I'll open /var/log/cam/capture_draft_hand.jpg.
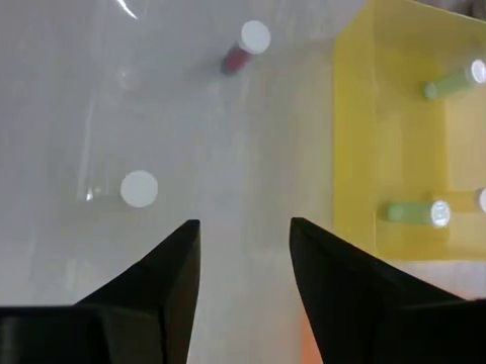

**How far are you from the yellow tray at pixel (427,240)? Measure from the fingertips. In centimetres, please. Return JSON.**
{"answer_cm": 35.0}

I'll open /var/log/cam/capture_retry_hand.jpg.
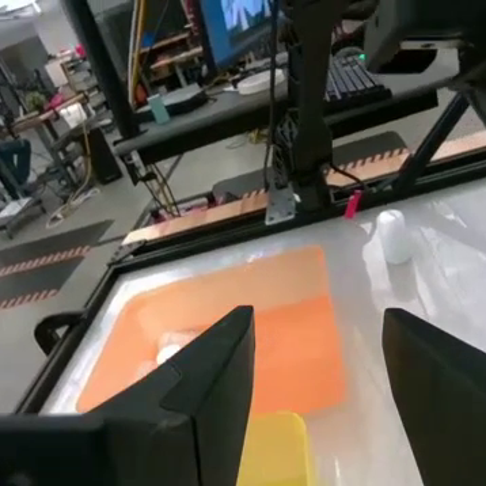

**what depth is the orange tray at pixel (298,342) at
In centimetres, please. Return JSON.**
{"answer_cm": 47.7}

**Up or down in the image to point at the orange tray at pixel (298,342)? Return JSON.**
{"answer": "down"}

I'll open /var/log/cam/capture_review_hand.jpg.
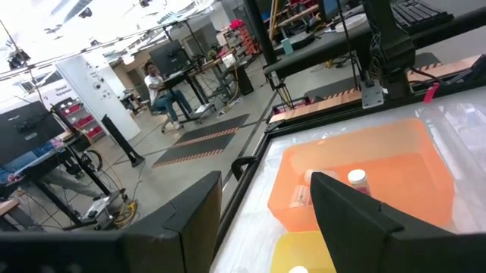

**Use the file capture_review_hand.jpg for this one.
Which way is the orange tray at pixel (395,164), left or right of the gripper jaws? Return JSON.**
{"answer": "right"}

